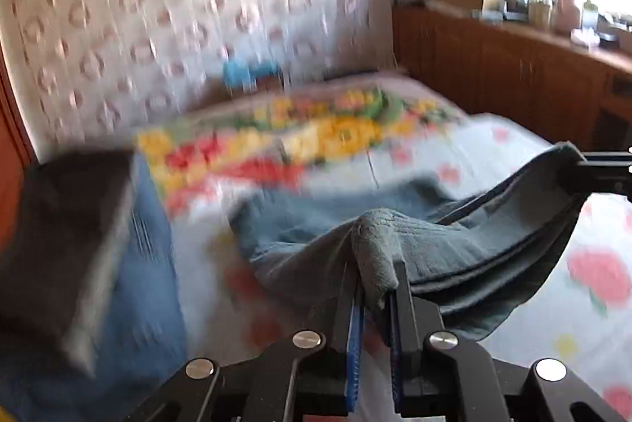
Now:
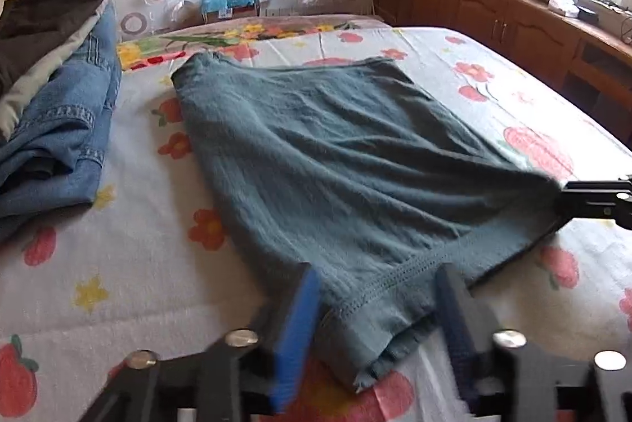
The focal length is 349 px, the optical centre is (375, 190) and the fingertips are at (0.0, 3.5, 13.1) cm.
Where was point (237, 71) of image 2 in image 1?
[293, 213]
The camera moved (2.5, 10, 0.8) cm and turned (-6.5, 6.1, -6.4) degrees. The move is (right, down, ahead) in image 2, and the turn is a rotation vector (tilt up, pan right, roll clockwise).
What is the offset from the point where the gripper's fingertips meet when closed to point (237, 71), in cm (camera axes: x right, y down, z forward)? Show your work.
Same point in image 1: (293, 213)
Lens distortion: too large to triangulate
Depth: about 29.0 cm
Right of the camera: about -12.6 cm
Down from the camera: about -10.9 cm
From the fingertips = (right, down, depth) - fingertips = (-12.6, -10.9, 29.0) - (0.0, 3.5, 13.1) = (-12.6, -14.4, 15.9) cm
Is that point where the fingertips would close? no
